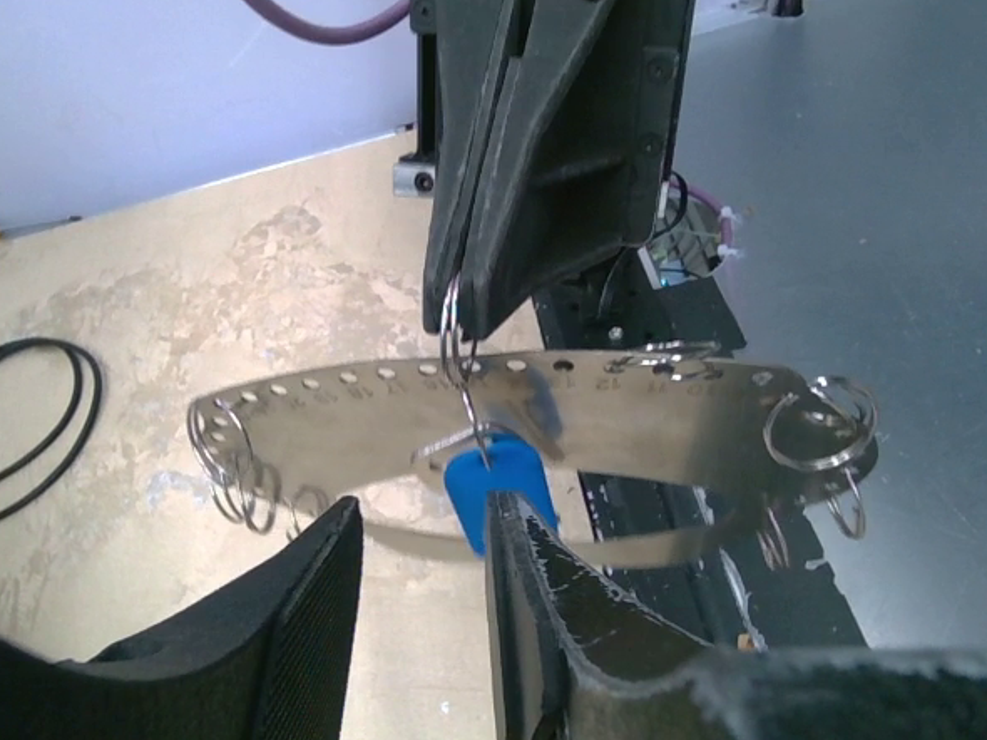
Question: does the gripper's pointing line pass within 7 millimetres of the blue-headed key located at 512,481
Answer: No.

